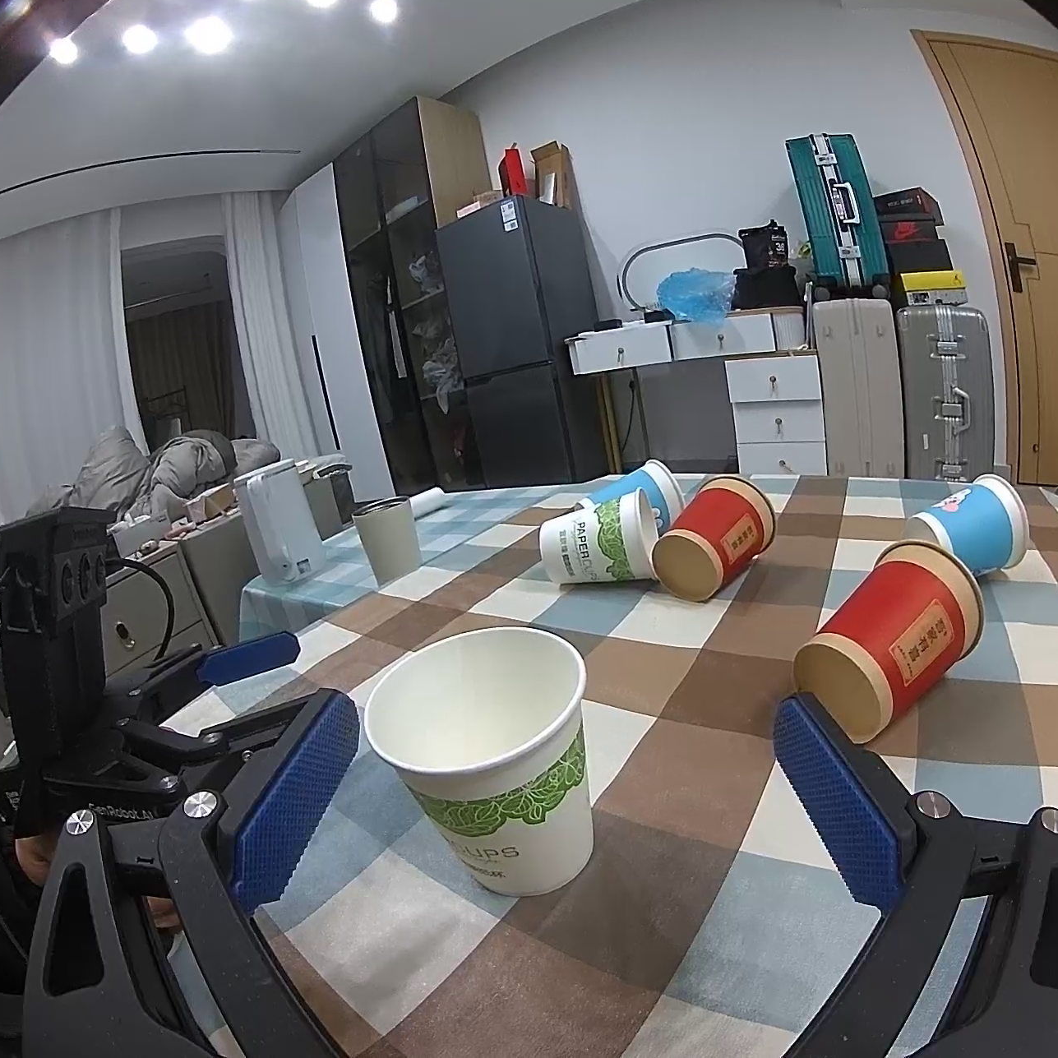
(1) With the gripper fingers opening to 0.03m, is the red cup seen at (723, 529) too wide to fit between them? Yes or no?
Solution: yes
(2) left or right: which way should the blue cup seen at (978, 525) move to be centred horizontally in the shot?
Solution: left
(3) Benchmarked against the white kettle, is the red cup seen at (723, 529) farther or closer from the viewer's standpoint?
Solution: closer
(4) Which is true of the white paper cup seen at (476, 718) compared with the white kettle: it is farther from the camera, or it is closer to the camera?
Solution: closer
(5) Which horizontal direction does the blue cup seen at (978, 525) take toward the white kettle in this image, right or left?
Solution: left
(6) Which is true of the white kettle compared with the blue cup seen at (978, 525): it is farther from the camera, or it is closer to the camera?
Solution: farther
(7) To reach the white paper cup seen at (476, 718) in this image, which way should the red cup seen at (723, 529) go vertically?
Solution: down
